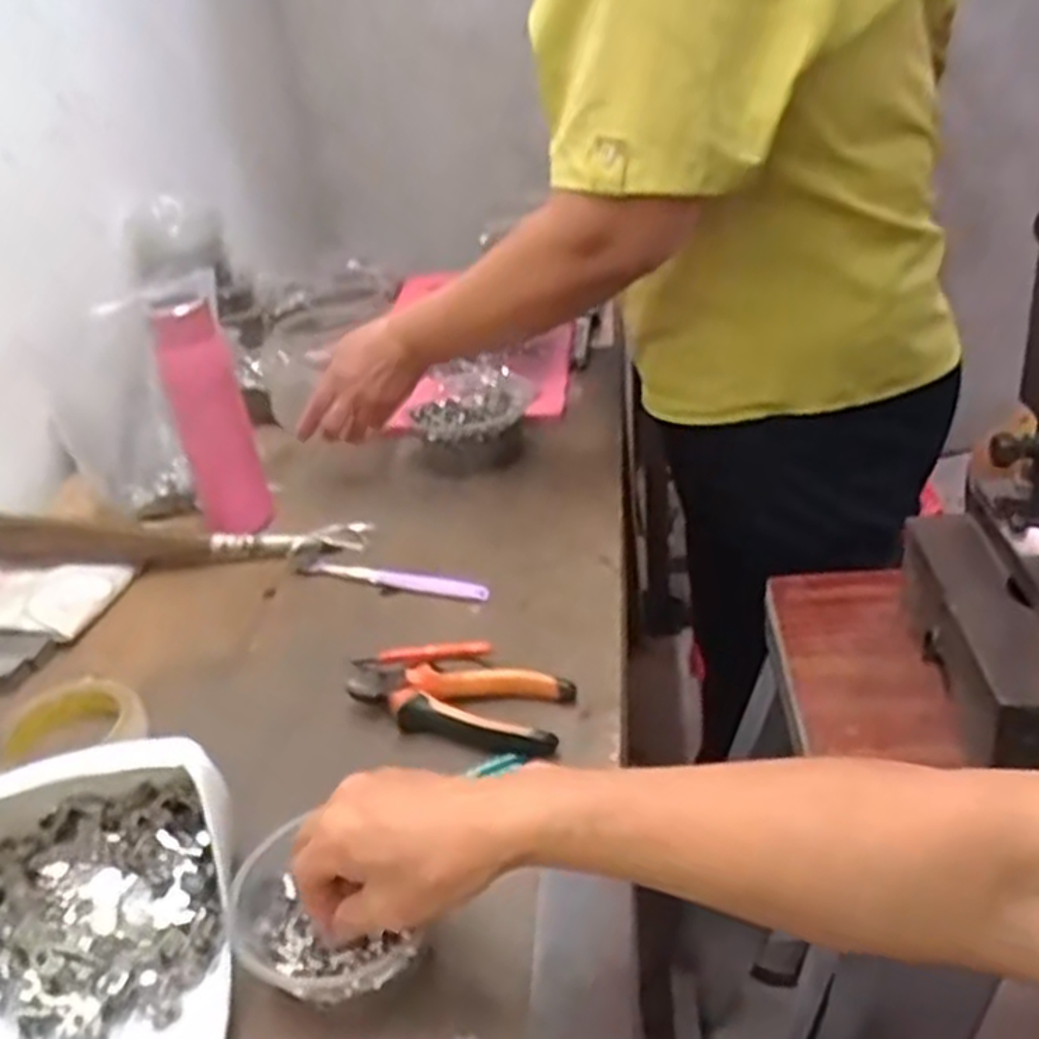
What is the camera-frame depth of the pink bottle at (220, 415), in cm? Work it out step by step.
Edges: (177, 301), (244, 534)
Physical size across the view ≈ 21.5 cm
Size in pixels = √((244 − 177)² + (534 − 301)²) = 242 px
Focal length ≈ 970 px
Depth = focal length × physical size ÷ size in pixels = 970 × 21.5 ÷ 242 = 86.2 cm
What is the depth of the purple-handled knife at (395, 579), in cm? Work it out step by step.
Edges: (304, 567), (490, 594)
Physical size across the view ≈ 15.5 cm
Size in pixels = √((490 − 304)² + (594 − 567)²) = 188 px
Depth = focal length × physical size ÷ size in pixels = 970 × 15.5 ÷ 188 = 80.0 cm
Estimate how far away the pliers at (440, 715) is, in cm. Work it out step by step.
Edges: (349, 677), (575, 700)
Physical size across the view ≈ 15.1 cm
Size in pixels = √((575 − 349)² + (700 − 677)²) = 227 px
Depth = focal length × physical size ÷ size in pixels = 970 × 15.1 ÷ 227 = 64.5 cm
